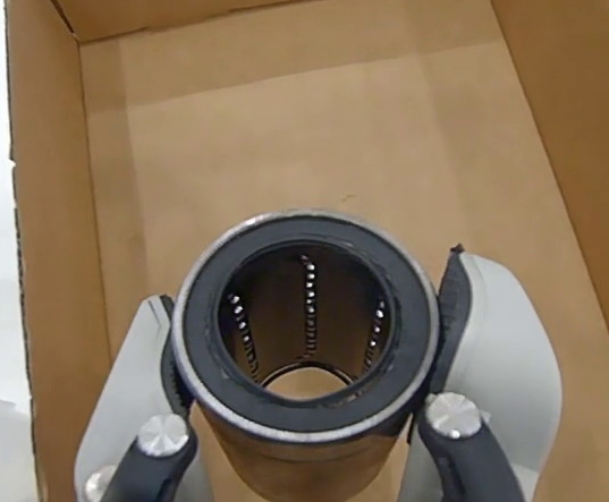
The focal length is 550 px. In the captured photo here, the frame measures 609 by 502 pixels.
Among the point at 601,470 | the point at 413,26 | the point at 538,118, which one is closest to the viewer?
the point at 601,470

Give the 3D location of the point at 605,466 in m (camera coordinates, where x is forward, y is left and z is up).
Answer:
(0.194, -0.115, -0.082)

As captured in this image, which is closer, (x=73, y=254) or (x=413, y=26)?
(x=73, y=254)

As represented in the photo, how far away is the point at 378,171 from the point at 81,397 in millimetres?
147

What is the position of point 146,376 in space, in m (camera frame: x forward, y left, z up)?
(0.102, 0.030, -0.024)

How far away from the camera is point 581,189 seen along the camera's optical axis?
21.8 cm

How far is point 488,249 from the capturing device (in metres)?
0.23

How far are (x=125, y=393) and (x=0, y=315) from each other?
16.2 centimetres

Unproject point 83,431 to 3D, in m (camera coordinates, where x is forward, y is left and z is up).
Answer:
(0.174, 0.072, -0.058)

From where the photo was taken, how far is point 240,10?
270 millimetres

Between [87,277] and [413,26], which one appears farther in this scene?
[413,26]

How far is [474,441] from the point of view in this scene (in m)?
0.08

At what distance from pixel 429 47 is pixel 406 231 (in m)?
0.09

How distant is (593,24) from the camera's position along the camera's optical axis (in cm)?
19.9

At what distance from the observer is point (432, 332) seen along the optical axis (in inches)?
4.01

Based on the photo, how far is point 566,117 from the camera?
223 mm

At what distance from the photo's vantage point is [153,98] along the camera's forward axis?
0.26m

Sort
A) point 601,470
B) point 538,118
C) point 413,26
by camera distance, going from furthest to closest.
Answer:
point 413,26 → point 538,118 → point 601,470

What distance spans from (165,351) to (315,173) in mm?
147

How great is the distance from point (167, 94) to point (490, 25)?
0.513 ft

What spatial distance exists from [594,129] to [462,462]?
0.17m

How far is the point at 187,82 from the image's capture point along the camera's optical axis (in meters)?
0.26
